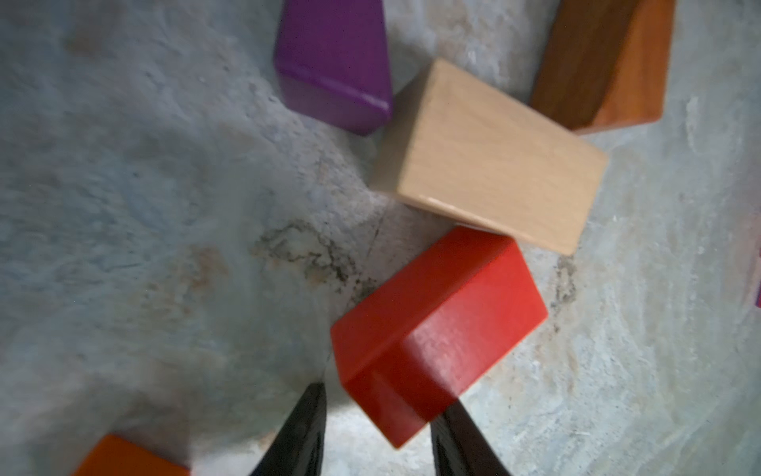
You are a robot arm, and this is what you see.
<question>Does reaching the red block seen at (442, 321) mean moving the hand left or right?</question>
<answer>Right</answer>
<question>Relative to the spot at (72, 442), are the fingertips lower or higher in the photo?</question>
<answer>Higher</answer>
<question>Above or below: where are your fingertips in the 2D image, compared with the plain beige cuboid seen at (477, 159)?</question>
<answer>Below</answer>
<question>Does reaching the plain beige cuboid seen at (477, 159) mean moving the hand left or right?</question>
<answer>Right</answer>
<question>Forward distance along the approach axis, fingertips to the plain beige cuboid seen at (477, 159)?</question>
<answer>5 mm</answer>
